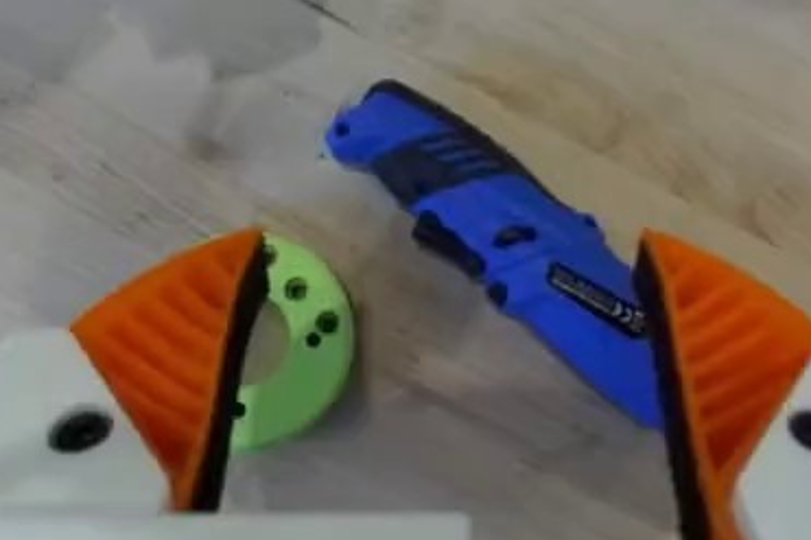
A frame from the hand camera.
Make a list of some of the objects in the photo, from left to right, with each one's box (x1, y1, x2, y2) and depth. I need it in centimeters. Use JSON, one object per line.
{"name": "green plastic ring", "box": [232, 234, 354, 453], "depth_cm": 32.8}
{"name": "blue cordless screwdriver", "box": [326, 81, 662, 429], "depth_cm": 31.8}

